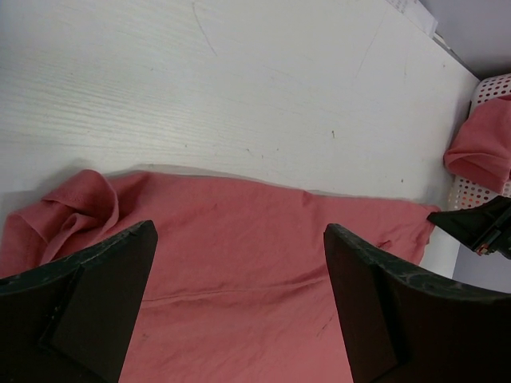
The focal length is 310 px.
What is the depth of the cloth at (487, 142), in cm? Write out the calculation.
Actual span ~ 15.3 cm
Edge pixels: (471, 179), (508, 96)
Span in pixels = sqrt((508 - 471)**2 + (179 - 96)**2) = 91 px
Depth = focal length * actual span / span in pixels = 310 * 15.3 / 91 = 52.1 cm
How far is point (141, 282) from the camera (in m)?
0.135
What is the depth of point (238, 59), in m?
0.261
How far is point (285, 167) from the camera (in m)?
0.323
